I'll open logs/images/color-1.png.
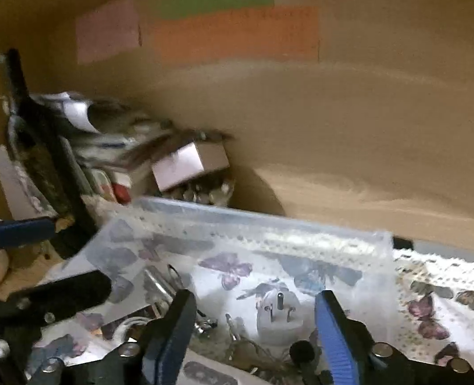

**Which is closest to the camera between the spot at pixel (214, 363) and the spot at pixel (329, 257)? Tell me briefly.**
Closer: the spot at pixel (214, 363)

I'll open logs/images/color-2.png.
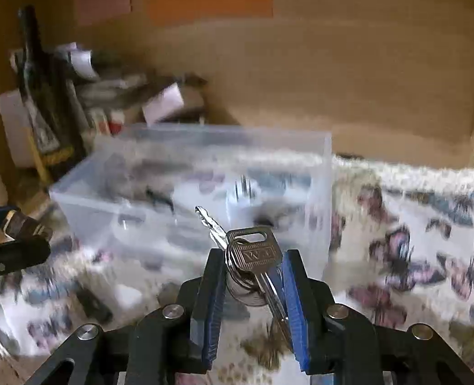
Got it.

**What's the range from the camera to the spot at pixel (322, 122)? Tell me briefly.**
Roughly 39.7cm from the viewpoint.

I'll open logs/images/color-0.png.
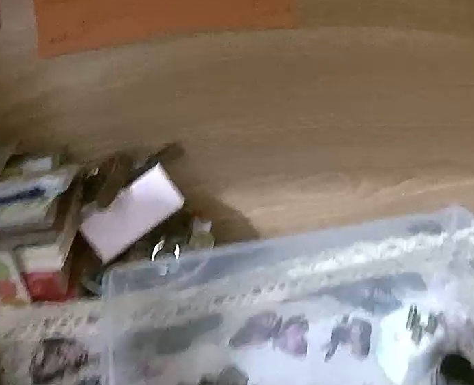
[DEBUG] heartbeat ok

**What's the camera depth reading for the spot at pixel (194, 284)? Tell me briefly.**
27.8cm, roughly.

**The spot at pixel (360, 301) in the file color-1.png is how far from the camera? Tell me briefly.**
23.0cm from the camera.

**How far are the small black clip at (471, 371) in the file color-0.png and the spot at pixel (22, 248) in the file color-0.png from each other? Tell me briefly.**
Roughly 29.5cm.

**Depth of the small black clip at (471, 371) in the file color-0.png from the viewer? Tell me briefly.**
Maybe 21.4cm.

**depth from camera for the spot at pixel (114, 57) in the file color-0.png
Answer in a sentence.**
That's 31.4cm.

